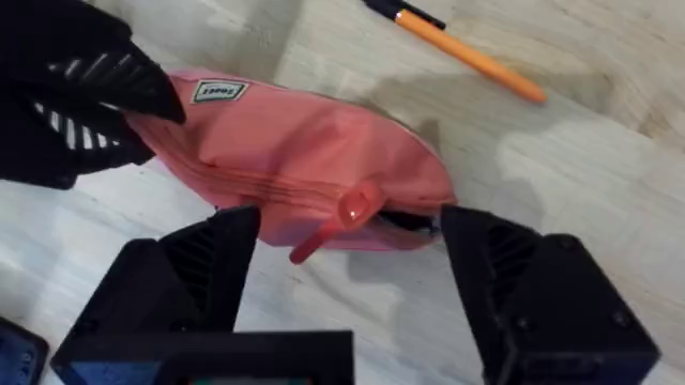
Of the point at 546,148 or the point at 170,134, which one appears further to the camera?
the point at 546,148

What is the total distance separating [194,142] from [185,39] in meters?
0.104

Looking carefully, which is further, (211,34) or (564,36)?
(211,34)

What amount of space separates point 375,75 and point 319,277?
161 millimetres

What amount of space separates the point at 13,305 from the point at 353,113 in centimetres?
36.1

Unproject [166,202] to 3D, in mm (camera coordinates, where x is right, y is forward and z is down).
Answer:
(-146, 316, 13)

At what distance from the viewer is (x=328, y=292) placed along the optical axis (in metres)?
0.313

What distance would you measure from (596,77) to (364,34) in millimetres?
158

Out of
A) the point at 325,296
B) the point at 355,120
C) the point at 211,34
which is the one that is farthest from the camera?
the point at 325,296

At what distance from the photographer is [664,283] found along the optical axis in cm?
27.9

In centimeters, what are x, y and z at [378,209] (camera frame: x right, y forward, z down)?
(1.7, 21.7, 1.2)

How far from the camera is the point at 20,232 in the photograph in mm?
338

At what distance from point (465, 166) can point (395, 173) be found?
74mm

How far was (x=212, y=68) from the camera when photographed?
290 mm

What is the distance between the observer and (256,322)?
0.327m

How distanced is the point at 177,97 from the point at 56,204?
7.74 inches

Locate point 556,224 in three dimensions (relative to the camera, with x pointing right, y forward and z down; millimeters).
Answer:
(149, 280, 27)

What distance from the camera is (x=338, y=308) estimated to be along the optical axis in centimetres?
31.5

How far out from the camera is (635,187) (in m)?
0.269

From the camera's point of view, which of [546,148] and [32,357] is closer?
[546,148]

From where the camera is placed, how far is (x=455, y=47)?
0.260 meters

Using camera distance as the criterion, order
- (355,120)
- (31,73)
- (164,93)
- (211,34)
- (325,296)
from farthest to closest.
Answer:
(325,296) > (211,34) > (355,120) > (164,93) > (31,73)

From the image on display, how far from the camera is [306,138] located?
23.7 cm
